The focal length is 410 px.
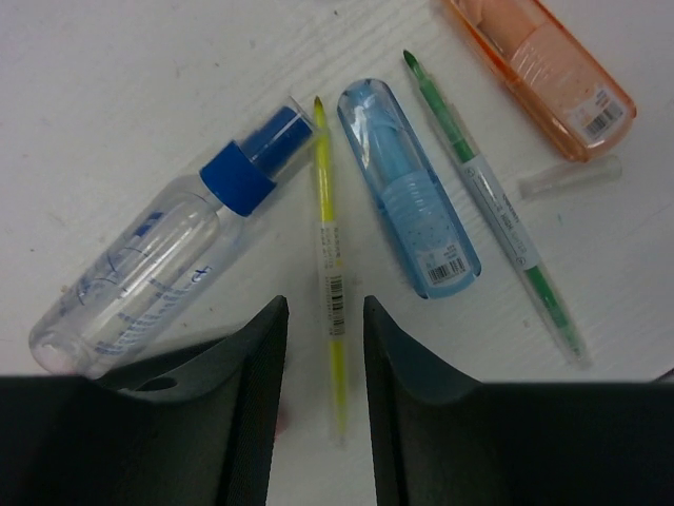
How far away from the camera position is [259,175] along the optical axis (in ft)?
0.451

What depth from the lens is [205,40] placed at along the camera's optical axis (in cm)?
15.0

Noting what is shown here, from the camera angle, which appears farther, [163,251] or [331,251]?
[331,251]

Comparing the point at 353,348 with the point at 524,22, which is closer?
the point at 524,22

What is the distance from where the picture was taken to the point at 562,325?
0.561 feet

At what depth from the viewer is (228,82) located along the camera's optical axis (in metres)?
0.153

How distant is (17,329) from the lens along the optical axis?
6.97 inches

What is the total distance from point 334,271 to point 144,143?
8.9 cm

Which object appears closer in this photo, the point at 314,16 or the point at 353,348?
the point at 314,16

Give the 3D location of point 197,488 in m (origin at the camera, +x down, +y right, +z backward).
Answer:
(0.035, -0.022, -0.060)

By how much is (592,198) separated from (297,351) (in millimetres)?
134

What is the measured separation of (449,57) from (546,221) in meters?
0.073

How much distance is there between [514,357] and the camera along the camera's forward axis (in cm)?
17.5

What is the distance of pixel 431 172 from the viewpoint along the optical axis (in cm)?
15.4

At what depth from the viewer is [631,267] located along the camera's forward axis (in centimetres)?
16.5

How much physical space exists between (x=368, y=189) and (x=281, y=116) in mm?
43

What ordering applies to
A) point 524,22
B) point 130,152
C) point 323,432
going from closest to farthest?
point 524,22 < point 130,152 < point 323,432

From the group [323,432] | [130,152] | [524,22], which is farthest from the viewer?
[323,432]

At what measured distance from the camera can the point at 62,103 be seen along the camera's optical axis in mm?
156

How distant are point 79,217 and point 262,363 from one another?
0.117 m

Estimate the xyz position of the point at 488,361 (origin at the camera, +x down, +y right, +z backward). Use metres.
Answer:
(0.045, 0.062, -0.175)

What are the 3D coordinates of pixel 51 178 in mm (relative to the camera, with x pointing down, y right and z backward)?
(-31, -117, -162)

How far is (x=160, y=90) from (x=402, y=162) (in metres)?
0.095
